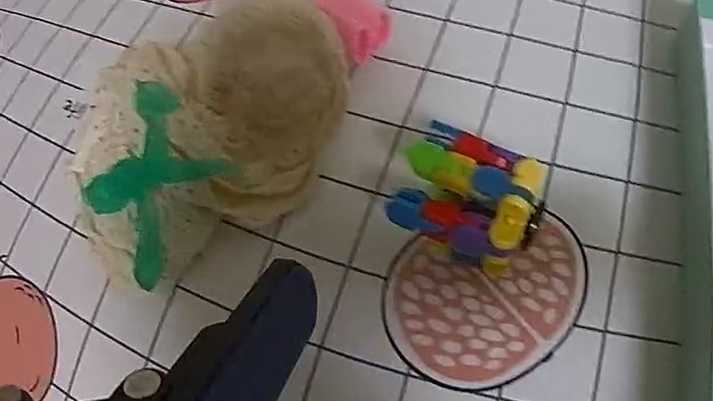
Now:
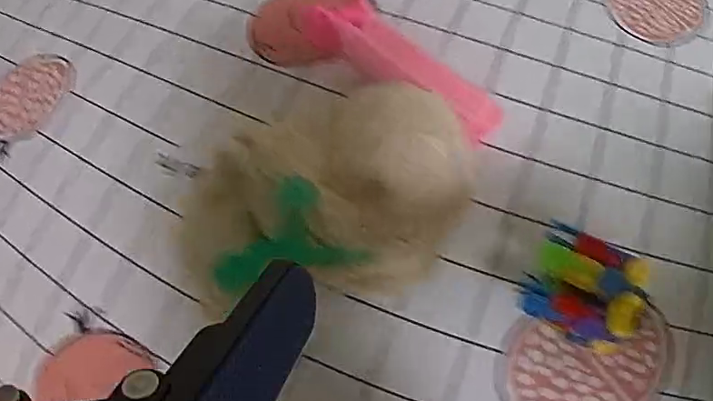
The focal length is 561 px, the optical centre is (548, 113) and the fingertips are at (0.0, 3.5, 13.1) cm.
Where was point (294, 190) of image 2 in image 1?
[157, 103]
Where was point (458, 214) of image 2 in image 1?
[338, 127]
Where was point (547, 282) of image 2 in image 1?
[422, 189]
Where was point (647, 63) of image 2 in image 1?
out of view
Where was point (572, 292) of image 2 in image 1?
[452, 199]
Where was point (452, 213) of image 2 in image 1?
[332, 126]
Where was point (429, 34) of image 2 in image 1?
out of view
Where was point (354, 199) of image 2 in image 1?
[224, 113]
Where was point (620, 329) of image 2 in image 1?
[505, 240]
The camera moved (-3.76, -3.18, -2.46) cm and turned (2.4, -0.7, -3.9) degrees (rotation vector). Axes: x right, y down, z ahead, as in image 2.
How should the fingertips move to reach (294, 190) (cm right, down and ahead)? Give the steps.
Same point in image 1: (157, 103)
Lens distortion: too large to triangulate
Depth: about 17.6 cm
Right of the camera: about -8.7 cm
Down from the camera: about 2.6 cm
Offset = (right, down, depth) - fingertips = (-8.7, 2.6, 17.6) - (0.0, 3.5, 13.1) = (-8.7, -0.9, 4.5) cm
Between the fingers? no
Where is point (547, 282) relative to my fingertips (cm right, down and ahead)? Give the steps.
Same point in image 1: (422, 189)
Lens distortion: small
Without the rotation = (422, 189) rotated by (-2.4, 0.7, 3.9) degrees = (423, 204)
Parallax in x = 423 - 547 = -124 px
Pixels from centre = 423 - 548 = -125 px
Depth = (focal length * move right - pixels from centre * move ahead) / parallax = (561 * (-3.76) - (-125) * (-2.46)) / (-124) = (-2109.36 - 307.5) / (-124) = -2416.86 / (-124) = 19.5 cm
Right of the camera = (x - centre x) * depth / focal length = (547 - 548) * 19.5 / 561 = 0.0 cm
Down from the camera = (y - centre y) * depth / focal length = (282 - 113) * 19.5 / 561 = 5.9 cm
Offset = (right, down, depth) - fingertips = (0.0, 5.9, 19.5) - (0.0, 3.5, 13.1) = (0.0, 2.4, 6.4) cm
Between the fingers? no
